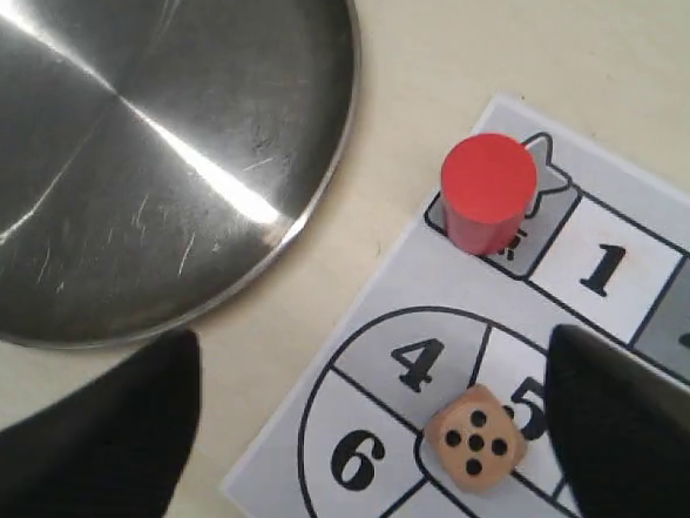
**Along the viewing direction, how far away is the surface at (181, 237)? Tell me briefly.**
Roughly 27.6 cm.

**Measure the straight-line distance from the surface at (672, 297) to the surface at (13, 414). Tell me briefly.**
Estimated: 29.5 cm.

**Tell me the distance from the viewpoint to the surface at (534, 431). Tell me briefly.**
Approximately 23.4 cm.

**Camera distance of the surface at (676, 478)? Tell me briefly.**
Somewhere near 7.5 cm.

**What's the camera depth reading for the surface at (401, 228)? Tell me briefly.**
Roughly 26.2 cm from the viewpoint.

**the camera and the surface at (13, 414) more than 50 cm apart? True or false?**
false

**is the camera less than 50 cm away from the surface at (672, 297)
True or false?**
true

